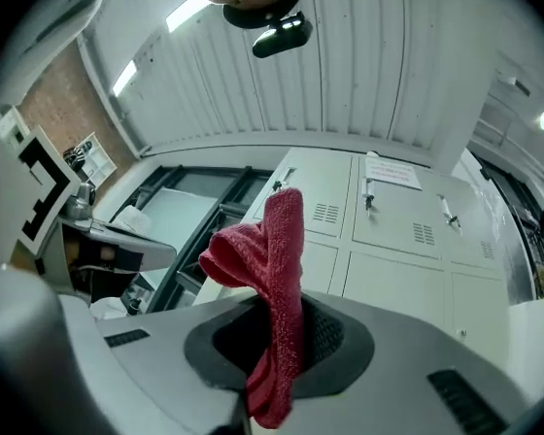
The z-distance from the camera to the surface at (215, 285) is 34 centimetres.
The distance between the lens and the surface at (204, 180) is 237 centimetres.
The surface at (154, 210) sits 212 centimetres from the camera.
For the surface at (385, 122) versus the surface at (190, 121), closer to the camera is the surface at (385, 122).
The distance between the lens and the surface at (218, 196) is 199 centimetres.
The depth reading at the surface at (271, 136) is 168 centimetres.
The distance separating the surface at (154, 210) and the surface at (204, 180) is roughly 98 centimetres.
